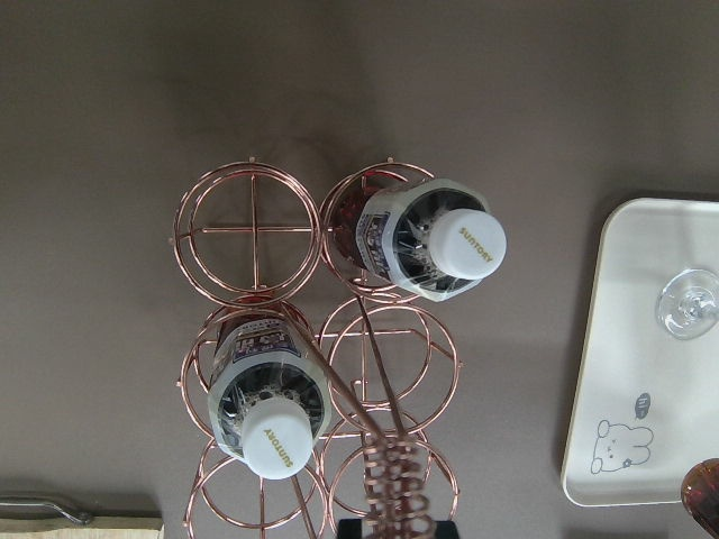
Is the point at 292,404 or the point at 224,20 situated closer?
the point at 292,404

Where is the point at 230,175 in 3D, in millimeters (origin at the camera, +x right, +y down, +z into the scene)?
(-101, -76, 408)

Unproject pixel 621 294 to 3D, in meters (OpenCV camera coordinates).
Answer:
(0.241, 0.020, 0.481)

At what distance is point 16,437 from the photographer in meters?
0.437

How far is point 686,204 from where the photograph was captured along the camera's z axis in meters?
0.462

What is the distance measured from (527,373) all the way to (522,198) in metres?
0.164

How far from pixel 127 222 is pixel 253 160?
0.111 meters

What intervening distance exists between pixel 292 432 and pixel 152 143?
0.273 meters

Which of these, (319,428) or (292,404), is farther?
(319,428)

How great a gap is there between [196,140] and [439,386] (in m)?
0.297

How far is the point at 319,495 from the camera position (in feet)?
1.604

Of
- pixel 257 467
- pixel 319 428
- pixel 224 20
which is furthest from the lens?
pixel 224 20

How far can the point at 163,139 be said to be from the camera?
0.399 m

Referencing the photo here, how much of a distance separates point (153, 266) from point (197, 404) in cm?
12.6

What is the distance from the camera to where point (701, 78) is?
1.457 feet

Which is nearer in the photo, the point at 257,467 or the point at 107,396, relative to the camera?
the point at 257,467

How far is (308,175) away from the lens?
16.51 inches

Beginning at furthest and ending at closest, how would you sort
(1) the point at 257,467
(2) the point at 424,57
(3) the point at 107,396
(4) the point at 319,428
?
1. (3) the point at 107,396
2. (2) the point at 424,57
3. (4) the point at 319,428
4. (1) the point at 257,467

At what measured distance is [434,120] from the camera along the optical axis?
0.423m

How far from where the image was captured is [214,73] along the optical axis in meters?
0.393

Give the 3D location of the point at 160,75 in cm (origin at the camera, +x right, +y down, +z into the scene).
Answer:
(-14.9, -14.7, 38.8)

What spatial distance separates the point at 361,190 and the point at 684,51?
0.307m

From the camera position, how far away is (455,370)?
473mm
